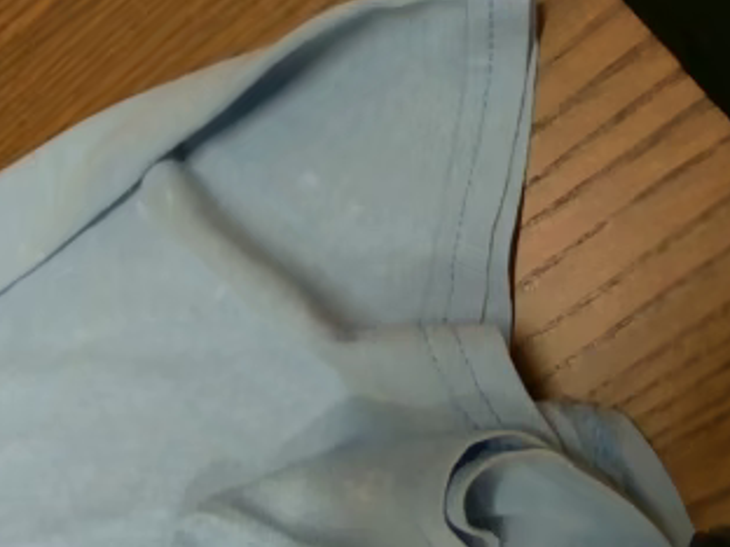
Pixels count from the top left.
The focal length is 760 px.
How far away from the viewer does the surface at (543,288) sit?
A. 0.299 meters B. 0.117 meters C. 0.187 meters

C. 0.187 meters

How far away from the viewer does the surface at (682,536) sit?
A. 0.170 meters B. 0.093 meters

A. 0.170 meters

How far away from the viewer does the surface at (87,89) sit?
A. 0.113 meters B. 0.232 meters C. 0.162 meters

B. 0.232 meters

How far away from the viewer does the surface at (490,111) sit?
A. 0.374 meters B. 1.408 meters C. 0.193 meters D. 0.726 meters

C. 0.193 meters

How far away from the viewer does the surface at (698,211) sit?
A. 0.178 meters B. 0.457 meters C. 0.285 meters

A. 0.178 meters

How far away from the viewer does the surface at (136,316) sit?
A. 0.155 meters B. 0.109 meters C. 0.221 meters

C. 0.221 meters

